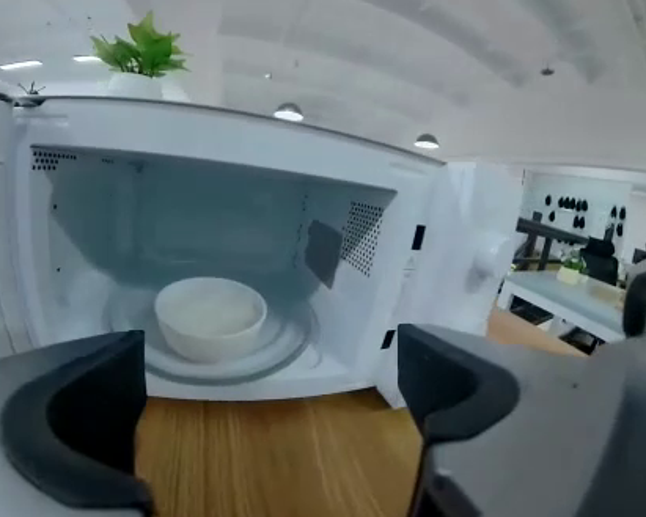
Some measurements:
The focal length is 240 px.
Q: How much distance separates the camera from the spot at pixel column 491, row 238 (cm)?
A: ~20.1 centimetres.
Q: what depth is the spot at pixel column 330, row 165 at
Use cm.
A: ~15.8 centimetres.
Q: How far into the scene is the spot at pixel column 231, row 300, counting from the camera (cm)?
A: ~23.3 centimetres.
Q: Do you think the spot at pixel column 385, row 415 or the spot at pixel column 134, row 139 is closer to the camera?
A: The spot at pixel column 134, row 139.
Q: Quick check: how far is the spot at pixel column 385, row 415 from the spot at pixel column 330, row 165 (cm)?
A: ~26.2 centimetres.
Q: The spot at pixel column 334, row 274 is how far from the camera (cm)?
A: ~29.8 centimetres.
Q: What's the distance to the spot at pixel column 269, row 379 from the camera position (cm)?
A: ~21.1 centimetres.
